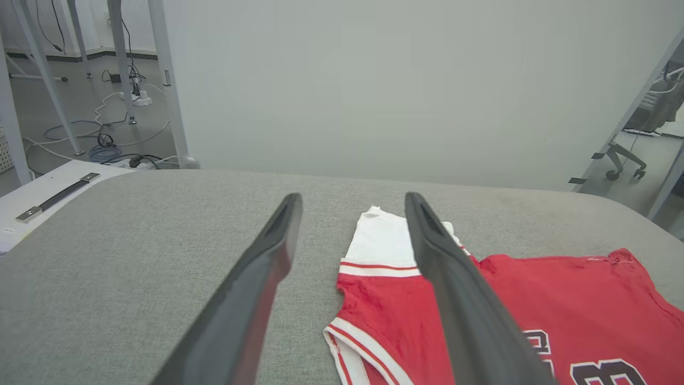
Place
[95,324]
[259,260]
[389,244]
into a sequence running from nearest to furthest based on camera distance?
1. [259,260]
2. [95,324]
3. [389,244]

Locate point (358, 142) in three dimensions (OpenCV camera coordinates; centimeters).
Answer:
(4.5, -10.6, 68.2)

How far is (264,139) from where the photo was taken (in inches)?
26.27

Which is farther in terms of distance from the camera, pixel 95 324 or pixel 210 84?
pixel 210 84

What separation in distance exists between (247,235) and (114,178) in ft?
0.932

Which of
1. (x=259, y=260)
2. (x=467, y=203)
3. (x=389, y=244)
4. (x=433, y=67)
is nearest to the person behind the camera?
(x=259, y=260)

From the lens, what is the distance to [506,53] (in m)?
0.578

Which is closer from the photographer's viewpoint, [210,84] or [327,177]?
[327,177]

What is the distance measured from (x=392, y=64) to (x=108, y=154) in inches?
48.38

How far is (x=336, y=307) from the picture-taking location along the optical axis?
9.98 inches

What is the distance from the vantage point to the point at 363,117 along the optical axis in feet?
2.116

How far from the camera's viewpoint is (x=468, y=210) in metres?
0.425

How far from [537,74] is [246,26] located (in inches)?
26.48

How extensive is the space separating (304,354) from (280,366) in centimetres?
2.0

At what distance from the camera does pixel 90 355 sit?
0.194 m

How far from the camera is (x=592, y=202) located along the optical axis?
539 millimetres

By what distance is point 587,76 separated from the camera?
0.618 m

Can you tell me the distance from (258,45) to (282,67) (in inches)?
2.50

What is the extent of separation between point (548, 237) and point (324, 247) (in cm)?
34.9

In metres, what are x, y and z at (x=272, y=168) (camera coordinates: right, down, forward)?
(-0.188, -0.041, 0.712)

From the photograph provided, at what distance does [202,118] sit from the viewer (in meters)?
0.633

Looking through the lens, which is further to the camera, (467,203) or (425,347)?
(467,203)

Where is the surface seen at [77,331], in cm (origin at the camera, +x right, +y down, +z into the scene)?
(-22.4, 12.7, 20.6)
